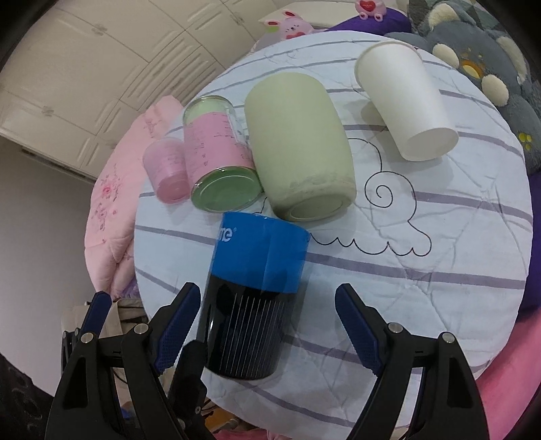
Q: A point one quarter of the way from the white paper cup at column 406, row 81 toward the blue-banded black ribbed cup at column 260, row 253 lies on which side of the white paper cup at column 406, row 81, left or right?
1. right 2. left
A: 2
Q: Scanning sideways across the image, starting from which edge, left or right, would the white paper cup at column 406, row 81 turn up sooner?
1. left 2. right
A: 2
